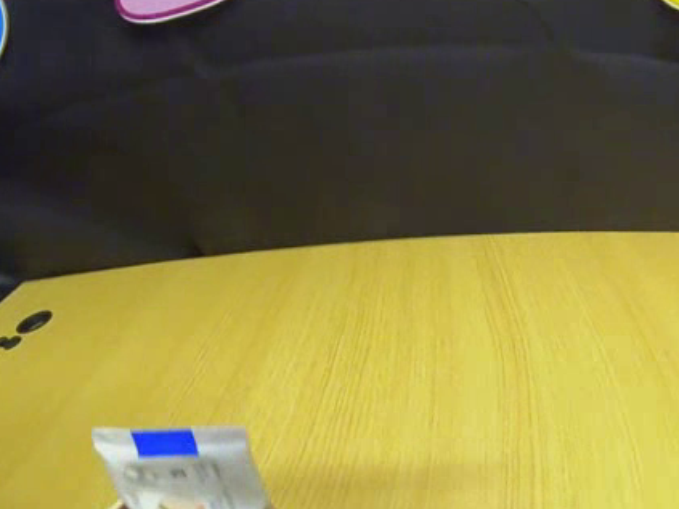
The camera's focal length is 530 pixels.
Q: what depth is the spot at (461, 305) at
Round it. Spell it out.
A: Forty-six centimetres.
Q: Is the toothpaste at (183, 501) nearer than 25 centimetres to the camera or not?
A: Yep.
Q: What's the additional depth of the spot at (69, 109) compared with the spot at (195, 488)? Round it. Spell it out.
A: Thirty-seven centimetres.
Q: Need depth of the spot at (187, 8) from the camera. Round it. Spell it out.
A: Forty-two centimetres.
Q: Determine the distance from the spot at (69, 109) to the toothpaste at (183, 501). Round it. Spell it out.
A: Fifty-one centimetres.
